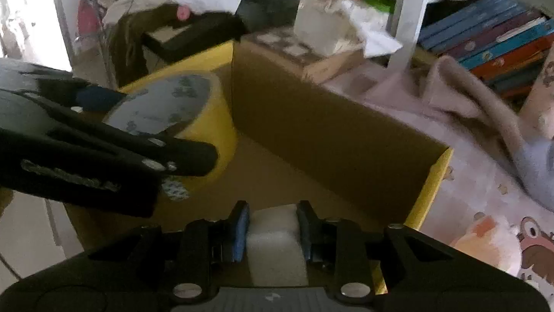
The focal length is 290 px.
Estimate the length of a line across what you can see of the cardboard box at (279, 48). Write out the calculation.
Real size ≈ 19.4 cm
Edge pixels: (243, 37), (348, 70)
Size in the image = √((348 - 243)² + (70 - 37)²) = 110 px
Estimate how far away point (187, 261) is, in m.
0.068
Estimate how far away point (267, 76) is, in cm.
27.9
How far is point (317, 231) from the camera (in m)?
0.099
